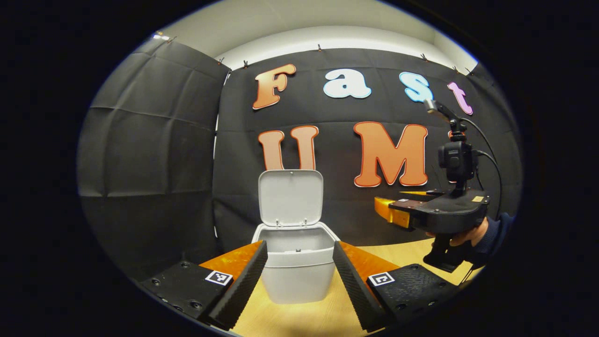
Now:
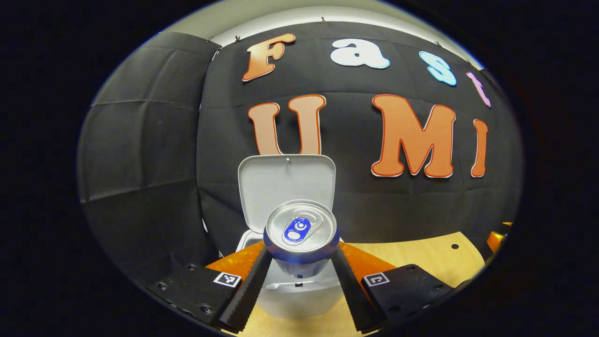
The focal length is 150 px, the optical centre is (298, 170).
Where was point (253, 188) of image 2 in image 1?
[267, 192]
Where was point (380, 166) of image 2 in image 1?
[361, 179]
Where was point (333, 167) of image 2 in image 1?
[321, 179]
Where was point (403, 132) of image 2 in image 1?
[379, 151]
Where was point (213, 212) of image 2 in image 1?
[224, 220]
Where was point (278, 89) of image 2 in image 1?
[282, 118]
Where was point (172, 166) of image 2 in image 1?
[192, 178]
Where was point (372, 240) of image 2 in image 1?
[360, 242]
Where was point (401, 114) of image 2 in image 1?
[377, 137]
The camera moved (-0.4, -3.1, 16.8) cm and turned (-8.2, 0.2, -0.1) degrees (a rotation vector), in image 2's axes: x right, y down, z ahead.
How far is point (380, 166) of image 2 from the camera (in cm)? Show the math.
Same point in image 1: (361, 179)
Lens distortion: too large to triangulate
Depth by eye: about 47.9 cm
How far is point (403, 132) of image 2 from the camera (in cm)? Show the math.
Same point in image 1: (379, 151)
Lens distortion: too large to triangulate
Depth by eye: about 41.2 cm
